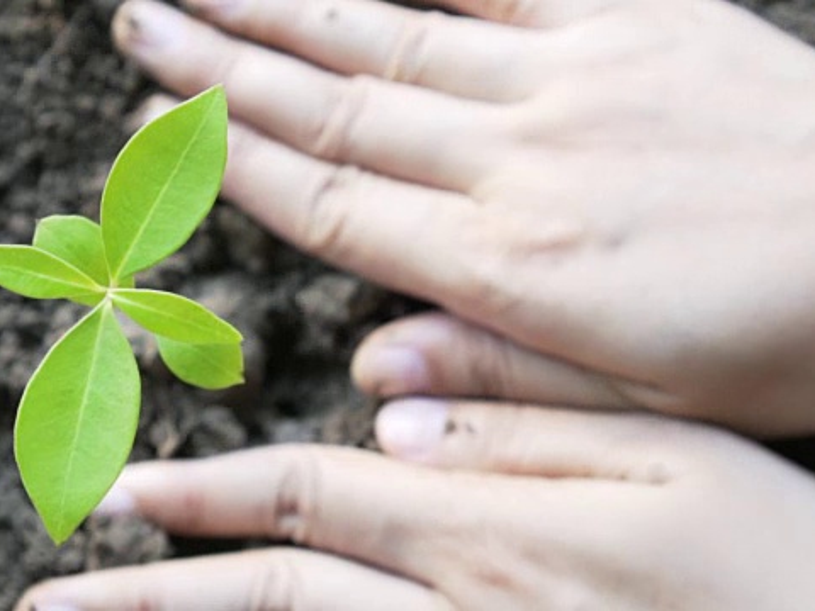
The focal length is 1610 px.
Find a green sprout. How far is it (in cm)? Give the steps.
Location: (104, 280)
Endpoints: (46, 528), (189, 100)
Apparent size = sqrt((189 - 46)^2 + (528 - 100)^2) = 451 px
Real size: about 7.8 cm
Distance from the camera = focal length * real size / apparent size = 1610 * 7.8 / 451 = 27.8 cm
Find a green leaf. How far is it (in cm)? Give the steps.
Location: (78, 421)
Endpoints: (51, 538), (107, 302)
Apparent size = sqrt((107 - 51)^2 + (538 - 302)^2) = 243 px
Real size: about 4.1 cm
Distance from the camera = focal length * real size / apparent size = 1610 * 4.1 / 243 = 27.2 cm
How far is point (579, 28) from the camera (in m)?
0.368
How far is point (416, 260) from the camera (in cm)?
36.2
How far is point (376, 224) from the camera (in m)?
0.366
